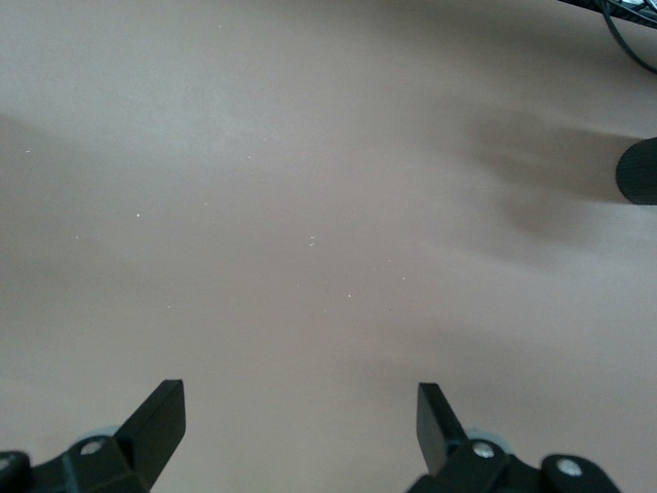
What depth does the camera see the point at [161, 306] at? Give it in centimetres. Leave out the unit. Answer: 61.4
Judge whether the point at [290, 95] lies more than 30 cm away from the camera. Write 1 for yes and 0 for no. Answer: 1
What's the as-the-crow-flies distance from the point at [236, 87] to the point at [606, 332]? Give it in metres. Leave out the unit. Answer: 0.669
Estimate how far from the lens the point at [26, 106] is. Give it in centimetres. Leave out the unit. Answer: 58.2
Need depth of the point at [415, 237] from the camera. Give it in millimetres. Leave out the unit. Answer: 595
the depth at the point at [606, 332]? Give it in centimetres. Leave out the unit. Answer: 60.6
